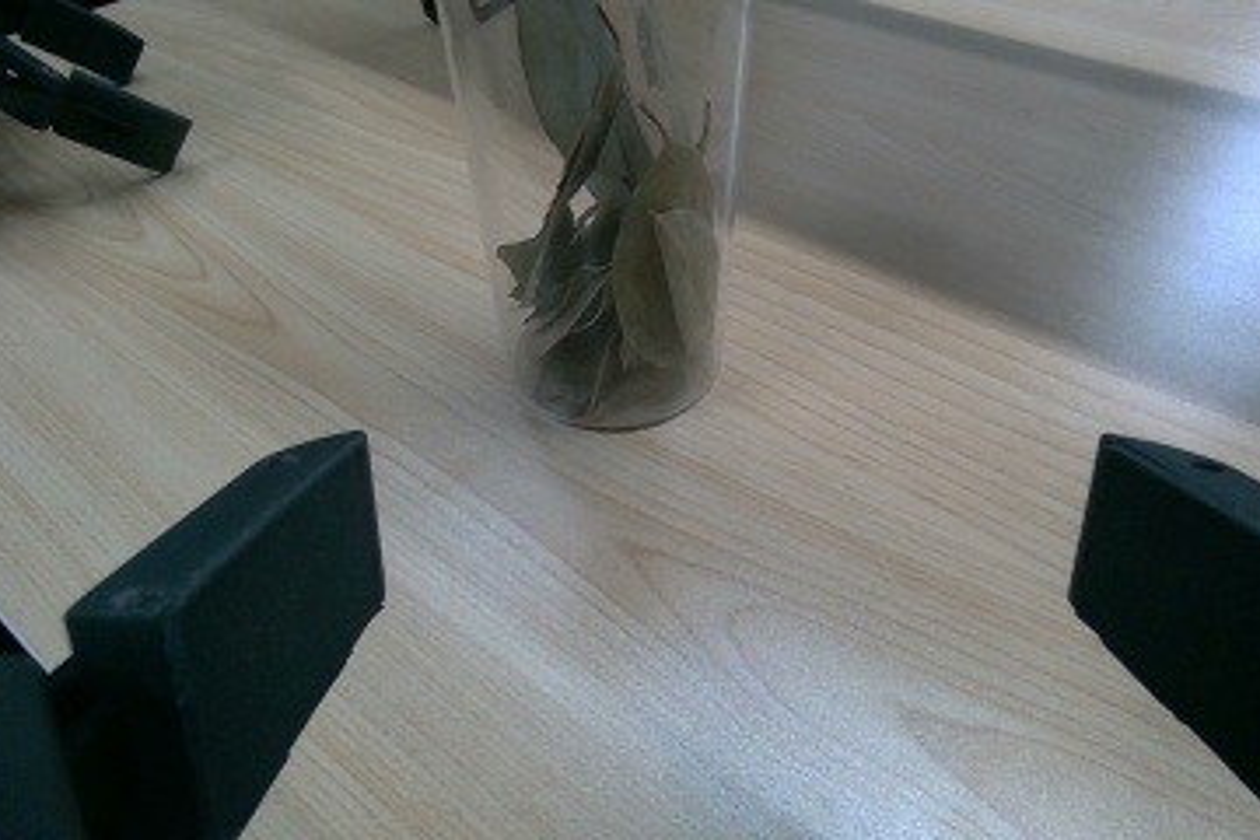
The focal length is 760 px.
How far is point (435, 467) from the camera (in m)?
0.202
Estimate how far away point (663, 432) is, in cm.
21.0
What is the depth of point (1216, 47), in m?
0.379
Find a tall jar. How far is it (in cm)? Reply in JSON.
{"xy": [600, 82], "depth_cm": 14.8}
